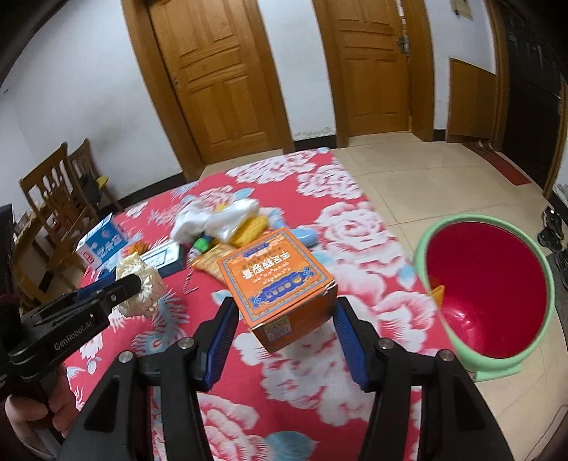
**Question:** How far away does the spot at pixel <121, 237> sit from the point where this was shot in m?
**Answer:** I'd say 0.34 meters.

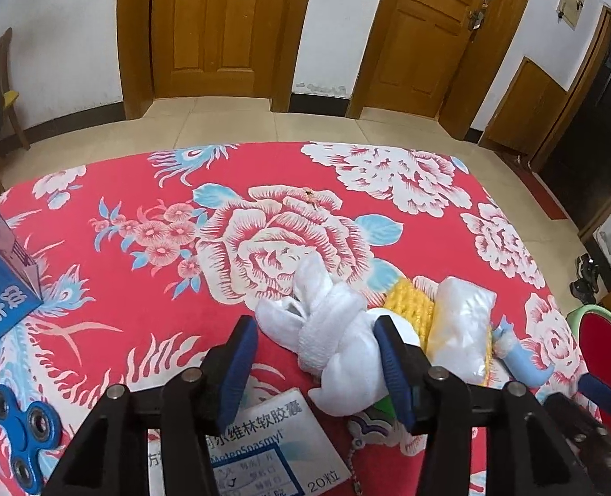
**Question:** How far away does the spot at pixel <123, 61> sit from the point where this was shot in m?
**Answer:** I'd say 0.96 meters.

